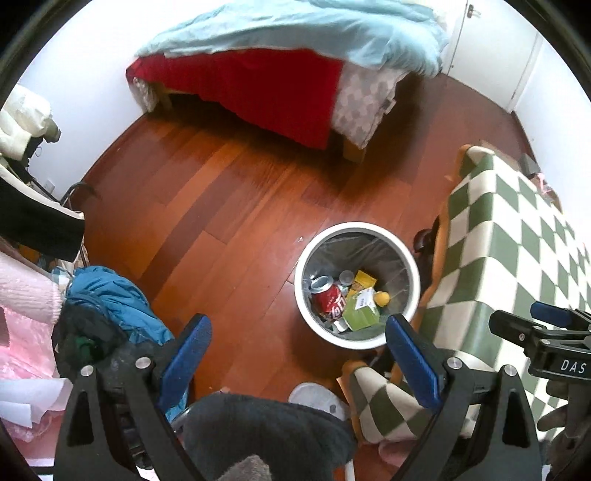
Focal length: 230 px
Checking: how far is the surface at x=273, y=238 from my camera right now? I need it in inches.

30.1 in

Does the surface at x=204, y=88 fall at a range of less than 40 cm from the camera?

no

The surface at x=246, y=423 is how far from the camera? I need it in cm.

19.3 cm

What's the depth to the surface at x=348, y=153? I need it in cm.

85.5 cm

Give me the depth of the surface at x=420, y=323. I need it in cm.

38.4 cm

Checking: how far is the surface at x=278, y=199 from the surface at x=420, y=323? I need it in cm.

63.5 cm

